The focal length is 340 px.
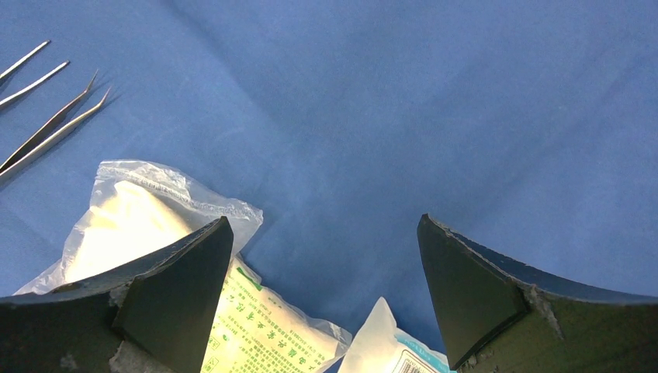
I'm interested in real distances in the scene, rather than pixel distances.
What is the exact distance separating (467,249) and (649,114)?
24.2 centimetres

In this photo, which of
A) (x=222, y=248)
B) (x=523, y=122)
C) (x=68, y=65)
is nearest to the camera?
(x=222, y=248)

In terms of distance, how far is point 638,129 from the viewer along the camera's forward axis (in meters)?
0.238

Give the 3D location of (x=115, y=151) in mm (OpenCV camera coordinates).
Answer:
(-131, -22, 205)

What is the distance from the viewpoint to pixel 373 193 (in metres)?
0.222

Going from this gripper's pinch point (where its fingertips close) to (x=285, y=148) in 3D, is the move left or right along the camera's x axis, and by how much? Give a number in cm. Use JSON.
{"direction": "left", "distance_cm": 2.5}

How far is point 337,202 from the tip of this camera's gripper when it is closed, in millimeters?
72

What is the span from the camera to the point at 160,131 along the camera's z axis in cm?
20.7

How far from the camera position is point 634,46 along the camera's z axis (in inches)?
9.18

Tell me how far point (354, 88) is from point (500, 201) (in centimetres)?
12.7

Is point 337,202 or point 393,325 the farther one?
point 337,202

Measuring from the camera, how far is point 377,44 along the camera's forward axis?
0.216 metres

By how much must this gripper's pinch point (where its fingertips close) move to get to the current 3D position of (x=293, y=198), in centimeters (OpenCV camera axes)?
(-2.0, -1.0, 6.8)

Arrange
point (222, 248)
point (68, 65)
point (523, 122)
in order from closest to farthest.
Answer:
1. point (222, 248)
2. point (68, 65)
3. point (523, 122)

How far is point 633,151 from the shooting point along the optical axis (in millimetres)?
239

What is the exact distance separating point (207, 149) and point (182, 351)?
0.136m

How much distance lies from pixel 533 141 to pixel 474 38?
0.081m

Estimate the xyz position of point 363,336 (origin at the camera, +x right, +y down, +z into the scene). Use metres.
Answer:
(0.022, 0.090, 0.202)

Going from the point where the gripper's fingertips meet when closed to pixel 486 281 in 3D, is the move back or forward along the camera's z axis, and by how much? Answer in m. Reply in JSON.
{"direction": "back", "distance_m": 0.064}

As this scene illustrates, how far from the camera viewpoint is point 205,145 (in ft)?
0.689

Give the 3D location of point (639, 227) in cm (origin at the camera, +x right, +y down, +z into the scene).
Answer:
(22.9, 2.9, 24.4)

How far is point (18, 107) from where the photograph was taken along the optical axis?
0.649 feet

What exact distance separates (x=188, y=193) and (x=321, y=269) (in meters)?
0.096

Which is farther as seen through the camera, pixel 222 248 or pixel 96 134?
pixel 96 134

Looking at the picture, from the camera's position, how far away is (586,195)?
0.780ft

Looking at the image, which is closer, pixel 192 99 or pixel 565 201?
pixel 192 99

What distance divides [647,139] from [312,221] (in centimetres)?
24.7
